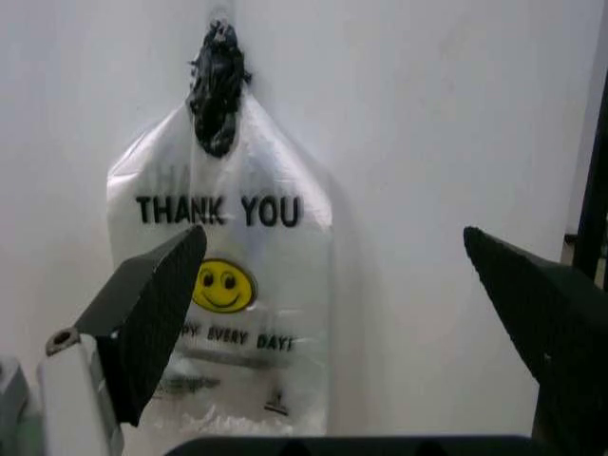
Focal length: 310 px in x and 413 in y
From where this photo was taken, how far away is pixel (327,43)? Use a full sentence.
Pixel (327,43) lies at roughly 16.6 inches from the camera.
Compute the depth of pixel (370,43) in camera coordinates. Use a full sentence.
The photo places pixel (370,43) at a depth of 16.4 inches.
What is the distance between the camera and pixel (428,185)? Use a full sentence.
Pixel (428,185) is at a depth of 17.3 inches.
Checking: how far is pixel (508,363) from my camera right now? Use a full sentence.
The depth of pixel (508,363) is 18.5 inches.
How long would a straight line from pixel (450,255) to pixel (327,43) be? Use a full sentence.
Pixel (450,255) and pixel (327,43) are 11.4 inches apart.
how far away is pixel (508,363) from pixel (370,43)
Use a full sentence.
The distance from pixel (370,43) to pixel (508,363) is 16.4 inches.
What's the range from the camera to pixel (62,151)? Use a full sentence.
The distance between the lens and pixel (62,151) is 18.4 inches.
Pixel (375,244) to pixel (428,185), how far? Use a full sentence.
Pixel (375,244) and pixel (428,185) are 3.9 inches apart.
